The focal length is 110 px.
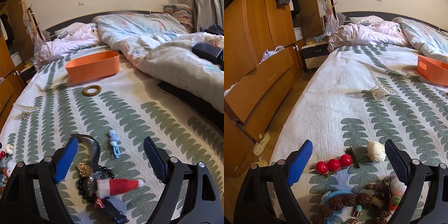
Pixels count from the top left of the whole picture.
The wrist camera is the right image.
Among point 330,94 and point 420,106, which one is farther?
point 330,94

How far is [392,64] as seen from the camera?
1.296ft

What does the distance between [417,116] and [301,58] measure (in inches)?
64.54

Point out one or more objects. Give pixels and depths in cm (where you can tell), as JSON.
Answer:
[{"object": "brown bead bracelet", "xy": [346, 201]}, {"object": "red three-ball hair clip", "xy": [333, 165], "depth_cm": 13.6}]

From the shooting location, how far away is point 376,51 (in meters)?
0.56

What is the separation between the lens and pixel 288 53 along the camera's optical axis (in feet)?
2.94

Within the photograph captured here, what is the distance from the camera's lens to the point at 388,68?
0.38 m

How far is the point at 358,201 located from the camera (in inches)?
3.72

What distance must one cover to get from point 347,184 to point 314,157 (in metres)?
0.07

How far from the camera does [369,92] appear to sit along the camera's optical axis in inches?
10.70

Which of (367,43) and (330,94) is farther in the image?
(367,43)

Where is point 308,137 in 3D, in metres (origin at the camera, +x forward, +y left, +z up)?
(0.202, 0.054, -0.050)

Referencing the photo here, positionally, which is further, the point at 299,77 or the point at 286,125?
the point at 299,77

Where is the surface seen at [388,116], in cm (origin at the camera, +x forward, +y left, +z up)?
(20.8, -11.0, -1.0)

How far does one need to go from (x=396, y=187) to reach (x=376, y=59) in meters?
0.54

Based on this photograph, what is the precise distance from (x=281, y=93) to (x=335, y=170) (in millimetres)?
1000

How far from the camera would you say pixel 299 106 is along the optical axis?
29.6 centimetres

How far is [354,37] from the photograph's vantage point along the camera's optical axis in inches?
27.02
